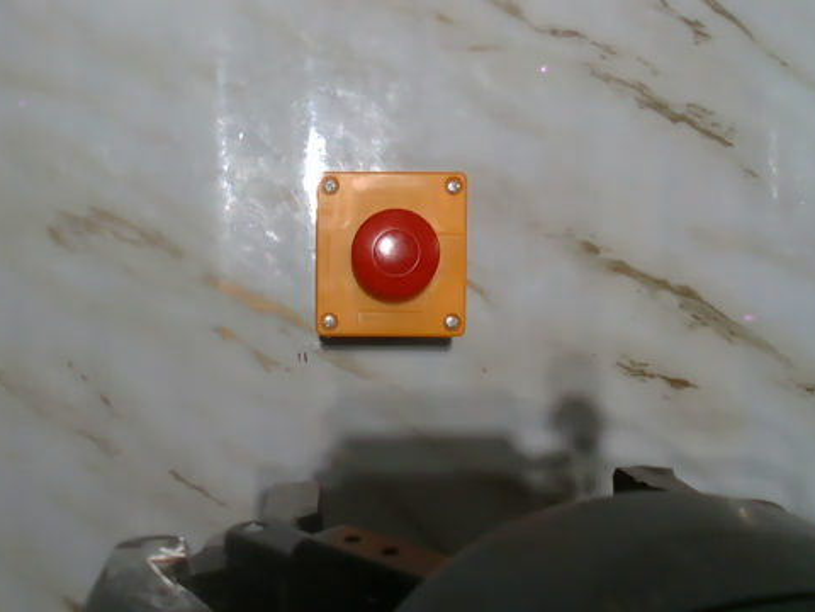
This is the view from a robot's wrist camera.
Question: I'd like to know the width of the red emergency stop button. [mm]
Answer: 39 millimetres

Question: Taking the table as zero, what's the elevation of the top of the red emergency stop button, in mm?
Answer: 84 millimetres

